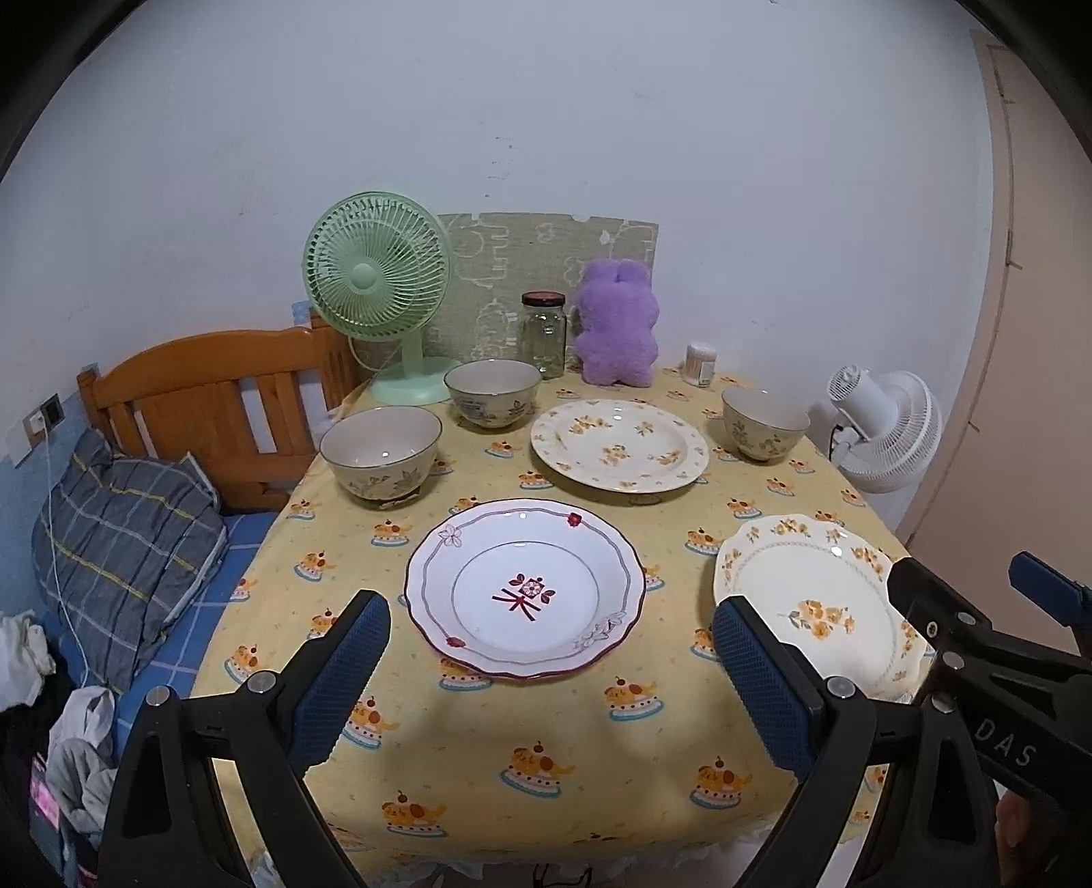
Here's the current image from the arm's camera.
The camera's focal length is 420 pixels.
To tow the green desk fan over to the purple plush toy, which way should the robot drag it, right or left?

right

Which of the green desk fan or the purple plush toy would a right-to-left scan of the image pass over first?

the purple plush toy

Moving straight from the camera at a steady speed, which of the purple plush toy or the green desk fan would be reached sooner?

the green desk fan

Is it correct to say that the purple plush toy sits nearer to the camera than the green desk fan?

no

